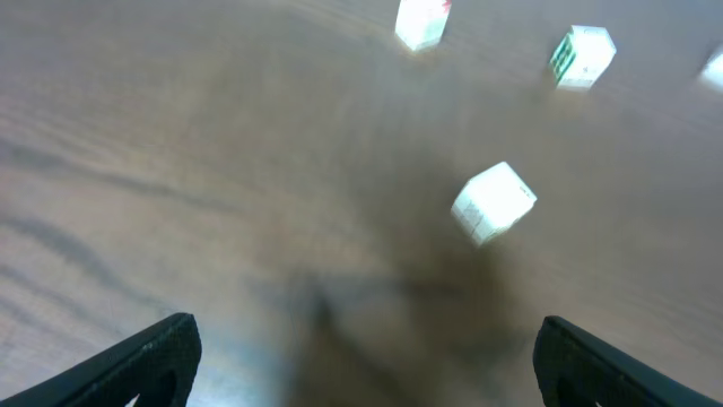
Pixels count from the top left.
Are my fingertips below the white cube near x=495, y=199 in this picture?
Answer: Yes.
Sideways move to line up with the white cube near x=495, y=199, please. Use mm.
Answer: 77 millimeters to the right, approximately.
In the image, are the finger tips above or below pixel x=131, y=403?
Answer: In the image, the finger tips are above pixel x=131, y=403.
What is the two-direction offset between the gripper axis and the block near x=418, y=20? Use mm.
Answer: You'd move 43 millimeters to the right and 75 millimeters up.
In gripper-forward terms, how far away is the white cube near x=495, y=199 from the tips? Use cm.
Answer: 12.2 centimeters along the approach axis.
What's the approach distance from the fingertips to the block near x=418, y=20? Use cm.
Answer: The block near x=418, y=20: 25.5 centimeters.
